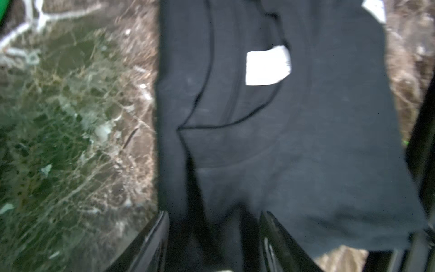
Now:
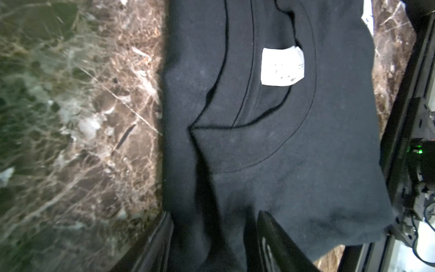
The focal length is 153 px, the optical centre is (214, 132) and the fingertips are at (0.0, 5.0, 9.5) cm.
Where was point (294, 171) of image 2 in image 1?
[289, 167]
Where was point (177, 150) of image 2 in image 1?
[168, 148]
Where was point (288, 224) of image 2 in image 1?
[282, 219]
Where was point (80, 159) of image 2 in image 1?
[96, 157]
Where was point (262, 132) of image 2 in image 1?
[249, 130]
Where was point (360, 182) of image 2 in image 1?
[374, 179]
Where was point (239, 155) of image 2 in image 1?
[224, 152]
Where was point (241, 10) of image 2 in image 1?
[226, 21]
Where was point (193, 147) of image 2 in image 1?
[182, 146]
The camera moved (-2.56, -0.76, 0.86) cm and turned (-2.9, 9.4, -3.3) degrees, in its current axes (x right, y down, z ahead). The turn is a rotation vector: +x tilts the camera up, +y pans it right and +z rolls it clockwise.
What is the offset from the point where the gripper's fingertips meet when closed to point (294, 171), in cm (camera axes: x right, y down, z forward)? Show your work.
In image 1: (289, 167)
Lens distortion: small
With the camera's turn undone = (289, 167) rotated by (2.9, -9.4, 3.3) degrees = (258, 160)
Parallax in x = 258 - 294 = -36 px
Pixels from centre = 258 - 214 = 44 px
Depth = (focal length * move right - pixels from centre * move ahead) / parallax = (153 * (-2.56) - 44 * 0.86) / (-36) = (-391.68 - 37.84) / (-36) = -429.52 / (-36) = 11.9 cm
Right of the camera ≈ 6.3 cm
Down from the camera ≈ 2.9 cm
From the fingertips = (right, down, depth) - fingertips = (6.3, 2.9, 11.9) - (0.0, 5.0, 9.5) = (6.3, -2.1, 2.4) cm
Is that point where the fingertips would close? no
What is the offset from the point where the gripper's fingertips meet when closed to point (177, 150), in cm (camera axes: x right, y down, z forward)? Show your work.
In image 1: (168, 148)
Lens distortion: small
With the camera's turn undone = (168, 148) rotated by (2.9, -9.4, 3.3) degrees = (138, 137)
Parallax in x = 138 - 177 = -39 px
Pixels from centre = 138 - 214 = -76 px
Depth = (focal length * move right - pixels from centre * move ahead) / parallax = (153 * (-2.56) - (-76) * 0.86) / (-39) = (-391.68 - (-65.36)) / (-39) = -326.32 / (-39) = 8.4 cm
Right of the camera = (x - centre x) * depth / focal length = (177 - 214) * 8.4 / 153 = -2.0 cm
Down from the camera = (y - centre y) * depth / focal length = (150 - 132) * 8.4 / 153 = 1.0 cm
From the fingertips = (right, down, depth) - fingertips = (-2.0, 1.0, 8.4) - (0.0, 5.0, 9.5) = (-2.0, -4.0, -1.1) cm
Is that point where the fingertips would close? no
